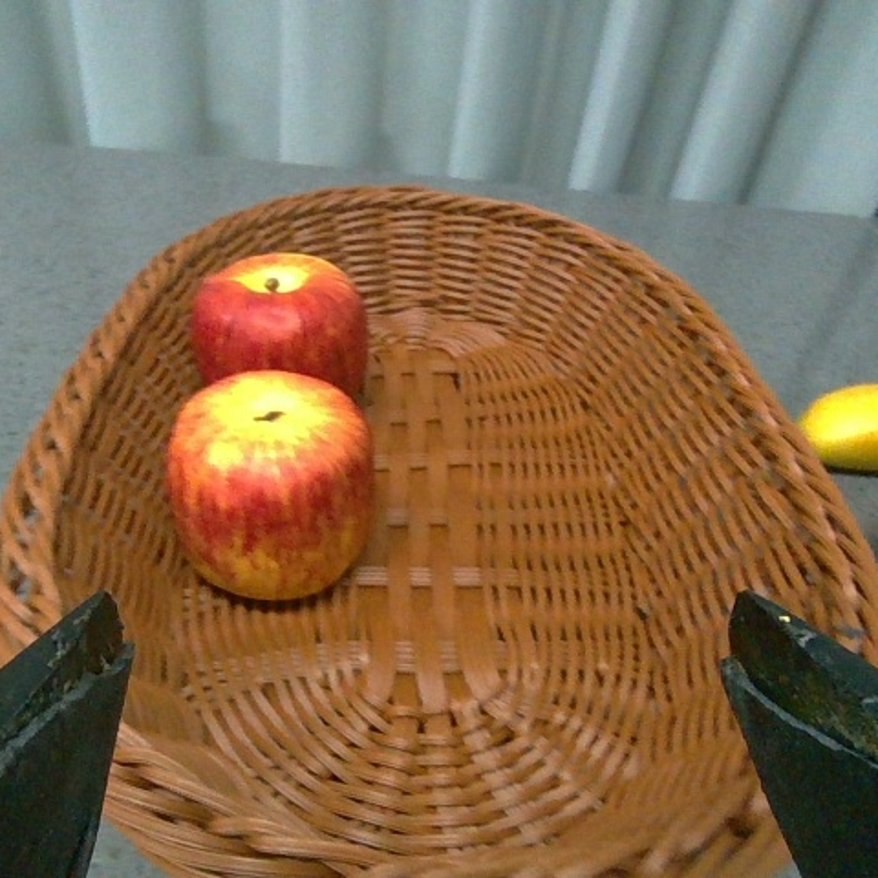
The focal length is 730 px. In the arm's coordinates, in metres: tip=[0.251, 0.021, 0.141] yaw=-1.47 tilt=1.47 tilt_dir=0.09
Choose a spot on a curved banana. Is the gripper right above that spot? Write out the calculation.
Curved banana: pixel (867, 428)
Where the gripper would land: (371, 841)
Offset right in the picture ≈ 0.222 m
Offset up in the picture ≈ 0.188 m
Picture right, in the arm's axes = (cos(yaw), sin(yaw)) = (cos(-1.47), sin(-1.47)) = (0.101, -0.995)
Picture up, in the arm's axes = (-sin(yaw), cos(yaw)) = (0.995, 0.101)
Move = offset right × picture right + offset up × picture up = 0.222 × (0.101, -0.995) + 0.188 × (0.995, 0.101) = (0.209, -0.202) m
Target = tip + move = (0.251, 0.021) + (0.209, -0.202) = (0.460, -0.181) m
Distance to move = √(0.209² + (-0.202)²) = 0.291 m
Lined up (within 0.02 m)? 0.291 ≥ 0.02, so no
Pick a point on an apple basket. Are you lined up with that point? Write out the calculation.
Apple basket: pixel (498, 703)
Where the gripper would land: (371, 841)
Offset right in the picture ≈ 0.043 m
Offset up in the picture ≈ 0.063 m
Picture right, in the arm's axes = (cos(yaw), sin(yaw)) = (cos(-1.47), sin(-1.47)) = (0.101, -0.995)
Picture up, in the arm's axes = (-sin(yaw), cos(yaw)) = (0.995, 0.101)
Move = offset right × picture right + offset up × picture up = 0.043 × (0.101, -0.995) + 0.063 × (0.995, 0.101) = (0.067, -0.036) m
Target = tip + move = (0.251, 0.021) + (0.067, -0.036) = (0.318, -0.015) m
Distance to move = √(0.067² + (-0.036)²) = 0.076 m
Lined up (within 0.02 m)? 0.076 ≥ 0.02, so no
